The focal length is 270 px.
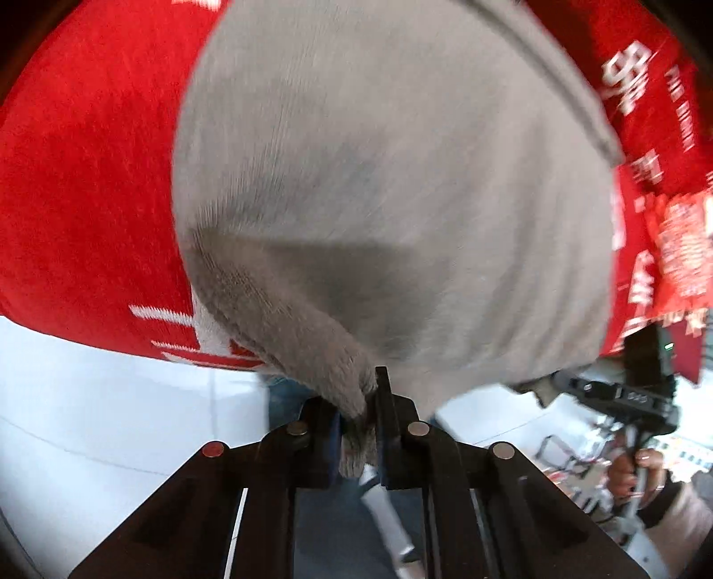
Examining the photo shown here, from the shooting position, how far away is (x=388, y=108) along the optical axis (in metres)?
0.075

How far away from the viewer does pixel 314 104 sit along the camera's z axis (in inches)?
2.73

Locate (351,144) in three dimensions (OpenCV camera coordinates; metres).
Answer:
(-0.002, -0.050, 0.079)

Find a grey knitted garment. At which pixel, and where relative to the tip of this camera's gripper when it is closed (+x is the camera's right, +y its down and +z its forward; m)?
(379, 178), offset (0.008, -0.076, -0.042)

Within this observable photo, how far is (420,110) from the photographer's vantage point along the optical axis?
77mm

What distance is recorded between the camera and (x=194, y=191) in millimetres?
74

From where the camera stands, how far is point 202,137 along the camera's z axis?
0.218 ft

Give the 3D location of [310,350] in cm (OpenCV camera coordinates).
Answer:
(-1.5, 1.8, 8.8)

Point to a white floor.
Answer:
(89, 401)

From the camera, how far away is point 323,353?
0.089m

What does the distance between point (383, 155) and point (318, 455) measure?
0.097 meters

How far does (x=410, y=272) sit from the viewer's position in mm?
112

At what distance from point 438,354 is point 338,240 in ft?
0.299

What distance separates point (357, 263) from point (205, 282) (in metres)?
0.057

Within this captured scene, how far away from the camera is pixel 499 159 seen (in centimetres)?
9.3

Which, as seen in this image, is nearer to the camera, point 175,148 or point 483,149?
point 175,148

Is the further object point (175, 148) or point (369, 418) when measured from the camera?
point (369, 418)

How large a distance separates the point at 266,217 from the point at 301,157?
2.3 cm

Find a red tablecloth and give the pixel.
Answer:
(89,201)
